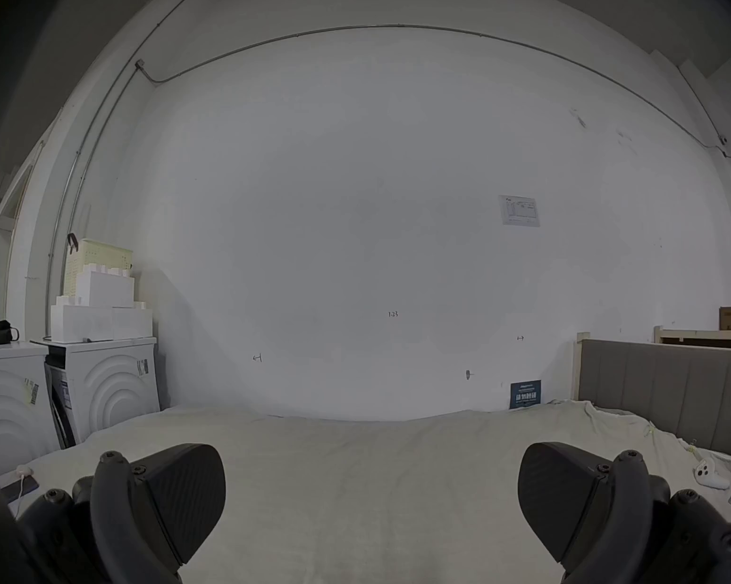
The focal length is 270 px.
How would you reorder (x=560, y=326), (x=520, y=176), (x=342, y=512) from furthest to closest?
(x=520, y=176) > (x=560, y=326) > (x=342, y=512)

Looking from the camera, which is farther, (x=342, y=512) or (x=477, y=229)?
(x=477, y=229)

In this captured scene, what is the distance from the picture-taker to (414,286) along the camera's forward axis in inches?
45.82

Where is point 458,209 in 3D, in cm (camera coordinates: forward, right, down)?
(119.2, 43.8, -39.9)

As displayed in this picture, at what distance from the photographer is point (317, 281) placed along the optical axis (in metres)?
1.198

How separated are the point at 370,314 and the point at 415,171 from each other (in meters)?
0.733

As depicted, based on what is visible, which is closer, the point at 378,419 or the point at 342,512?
the point at 342,512

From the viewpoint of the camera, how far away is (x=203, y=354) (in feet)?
3.948

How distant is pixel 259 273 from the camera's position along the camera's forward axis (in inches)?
48.30

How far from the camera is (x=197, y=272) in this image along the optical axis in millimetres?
1260

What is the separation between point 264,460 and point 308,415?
47.7 cm

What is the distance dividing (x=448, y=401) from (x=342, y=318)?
0.601 metres

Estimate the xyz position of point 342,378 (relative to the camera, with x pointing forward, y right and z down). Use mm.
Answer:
(1131, -103, 380)

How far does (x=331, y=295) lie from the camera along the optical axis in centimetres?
118.5

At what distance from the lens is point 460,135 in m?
1.242

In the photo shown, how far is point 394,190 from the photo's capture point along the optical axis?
48.19 inches

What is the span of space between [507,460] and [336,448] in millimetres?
530

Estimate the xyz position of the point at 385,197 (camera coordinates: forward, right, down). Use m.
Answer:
(1.223, 0.092, -0.451)

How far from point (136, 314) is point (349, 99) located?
1.646m

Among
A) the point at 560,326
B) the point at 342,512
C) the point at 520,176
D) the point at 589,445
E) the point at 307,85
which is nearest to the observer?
the point at 342,512

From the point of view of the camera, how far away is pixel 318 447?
0.762 m

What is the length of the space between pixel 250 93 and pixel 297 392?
74.86 inches

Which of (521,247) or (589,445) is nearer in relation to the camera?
(589,445)
